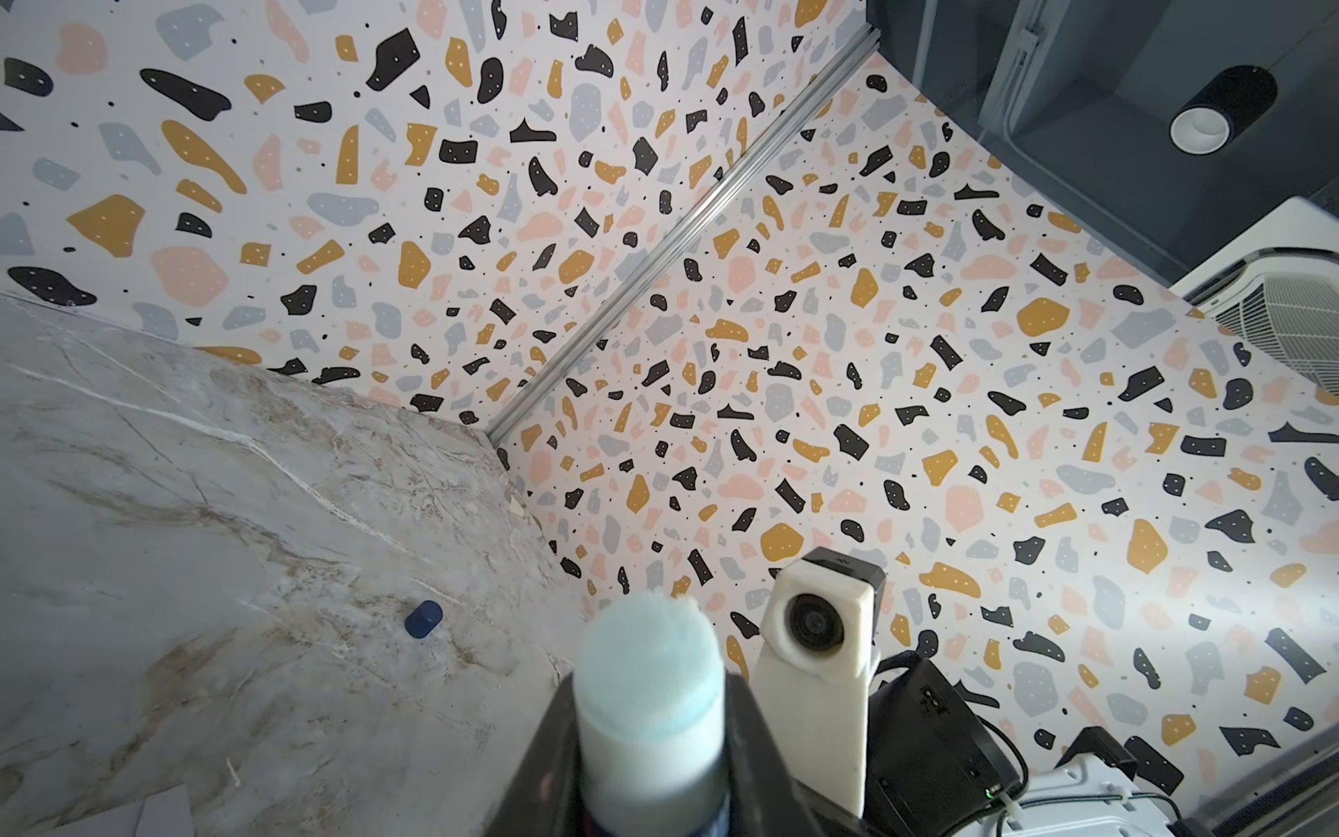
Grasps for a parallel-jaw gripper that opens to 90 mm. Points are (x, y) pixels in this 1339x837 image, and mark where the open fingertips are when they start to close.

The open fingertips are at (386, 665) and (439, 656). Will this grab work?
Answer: No

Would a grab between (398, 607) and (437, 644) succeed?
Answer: Yes

